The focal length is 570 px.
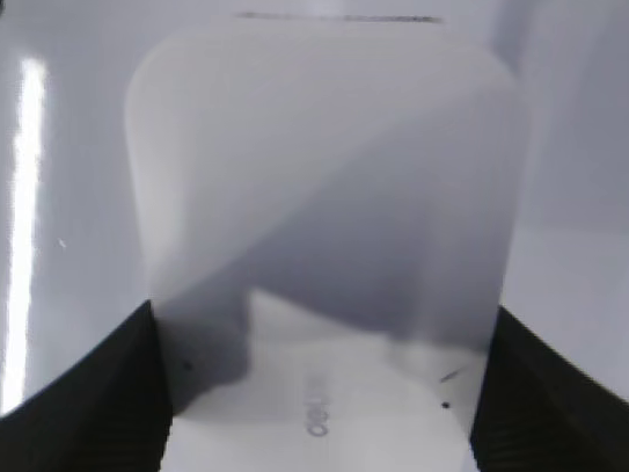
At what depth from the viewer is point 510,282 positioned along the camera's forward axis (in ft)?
0.777

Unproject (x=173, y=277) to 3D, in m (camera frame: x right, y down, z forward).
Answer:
(-0.025, 0.007, 0.101)

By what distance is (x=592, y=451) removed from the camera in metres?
0.068

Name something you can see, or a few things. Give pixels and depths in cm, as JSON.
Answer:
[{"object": "eraser", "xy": [321, 191], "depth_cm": 9.4}]

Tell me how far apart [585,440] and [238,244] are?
5.9cm

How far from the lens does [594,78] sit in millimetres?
212

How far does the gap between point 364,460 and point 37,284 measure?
20.5 centimetres

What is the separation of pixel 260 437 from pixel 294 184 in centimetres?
5.1

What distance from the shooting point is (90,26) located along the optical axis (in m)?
0.229

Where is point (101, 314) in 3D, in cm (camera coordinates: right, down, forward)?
(-9.8, 3.6, 26.5)

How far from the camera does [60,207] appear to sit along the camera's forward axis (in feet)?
0.827

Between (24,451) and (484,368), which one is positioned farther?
(484,368)

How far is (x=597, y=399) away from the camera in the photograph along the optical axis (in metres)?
0.081

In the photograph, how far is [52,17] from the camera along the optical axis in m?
0.229

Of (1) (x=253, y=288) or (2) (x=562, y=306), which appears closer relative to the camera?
(1) (x=253, y=288)

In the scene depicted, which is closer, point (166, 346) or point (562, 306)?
point (166, 346)

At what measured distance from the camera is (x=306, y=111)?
3.49 inches

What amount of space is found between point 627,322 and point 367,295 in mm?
182
